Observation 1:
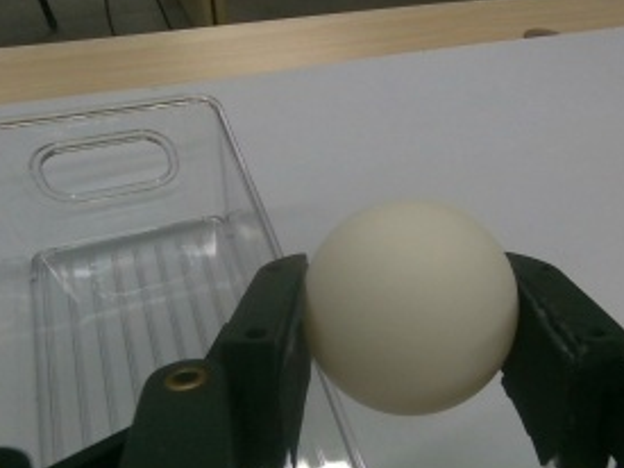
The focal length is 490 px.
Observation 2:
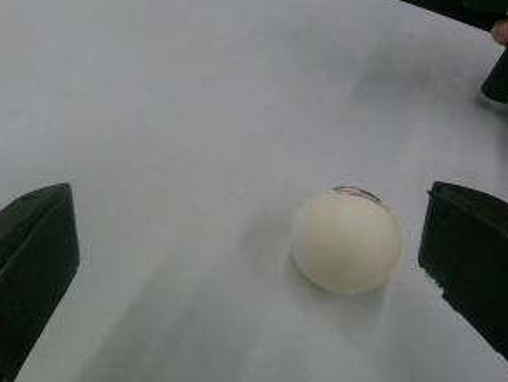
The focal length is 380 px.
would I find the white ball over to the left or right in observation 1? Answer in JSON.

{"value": "right"}

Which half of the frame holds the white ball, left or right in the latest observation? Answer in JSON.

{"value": "right"}

